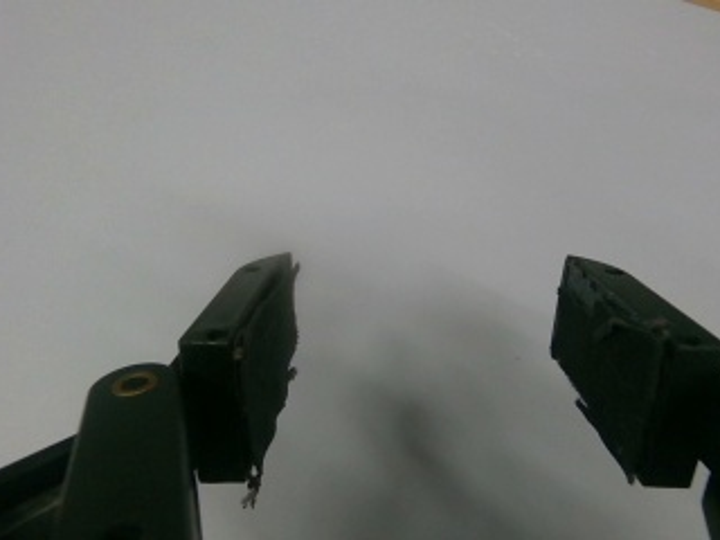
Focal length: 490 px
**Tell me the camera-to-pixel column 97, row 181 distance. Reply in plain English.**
Maybe 17.7 cm.

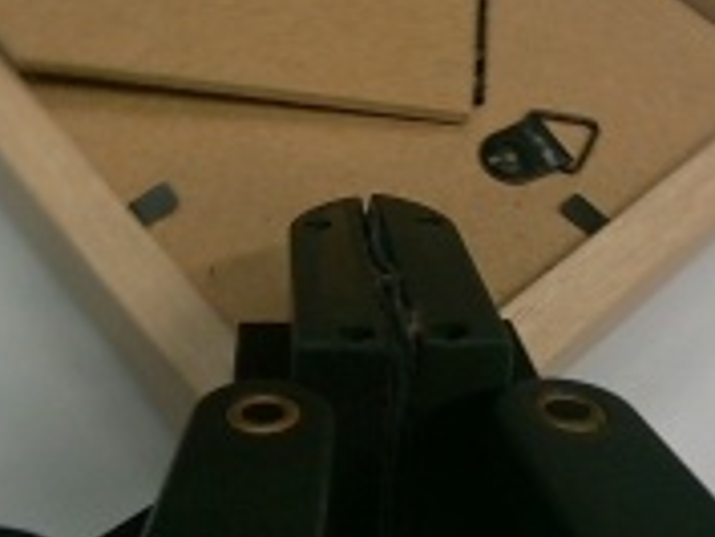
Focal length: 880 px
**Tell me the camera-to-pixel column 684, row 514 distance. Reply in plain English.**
Maybe 6.4 cm.

